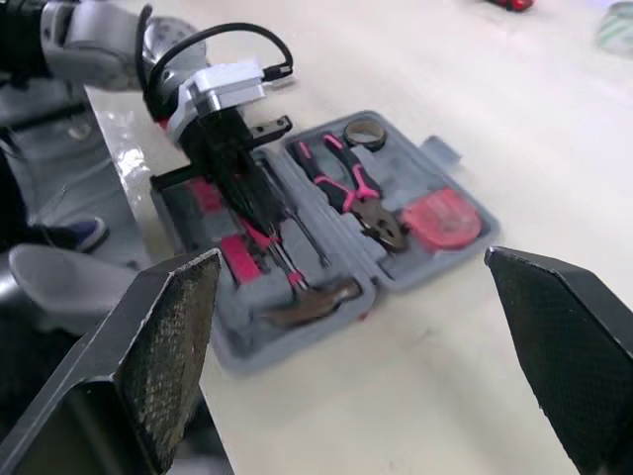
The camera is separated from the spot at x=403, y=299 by 0.294 m.
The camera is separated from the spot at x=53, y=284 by 0.387 m.
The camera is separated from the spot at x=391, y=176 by 0.368 m.
